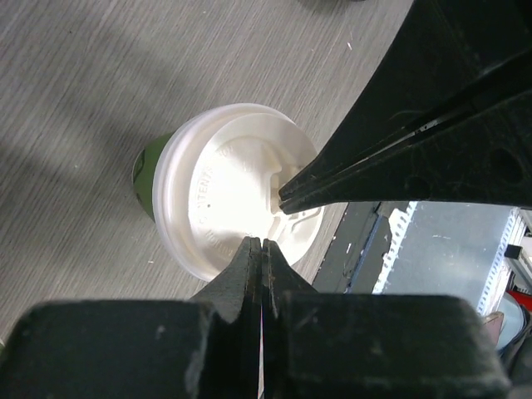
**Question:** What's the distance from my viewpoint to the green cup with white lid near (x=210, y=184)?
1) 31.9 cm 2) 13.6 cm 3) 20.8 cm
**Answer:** 2) 13.6 cm

